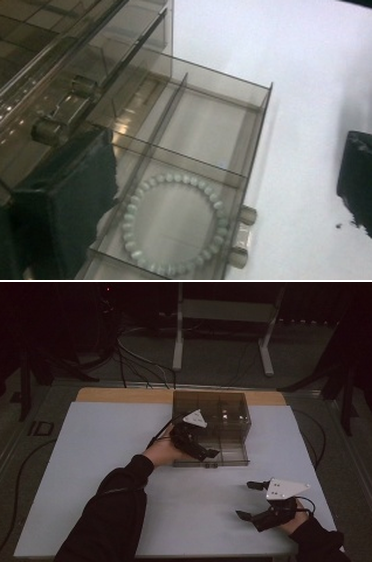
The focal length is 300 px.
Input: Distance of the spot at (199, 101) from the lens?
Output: 243 millimetres
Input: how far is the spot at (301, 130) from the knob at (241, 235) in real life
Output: 102 millimetres
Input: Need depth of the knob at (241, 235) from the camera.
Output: 184 millimetres
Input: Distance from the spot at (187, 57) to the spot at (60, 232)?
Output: 229 millimetres
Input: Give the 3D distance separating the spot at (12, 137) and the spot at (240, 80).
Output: 159 millimetres
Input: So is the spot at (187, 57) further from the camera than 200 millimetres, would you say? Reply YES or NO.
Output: YES
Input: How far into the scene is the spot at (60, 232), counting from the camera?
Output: 65 millimetres
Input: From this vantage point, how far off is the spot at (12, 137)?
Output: 108 millimetres
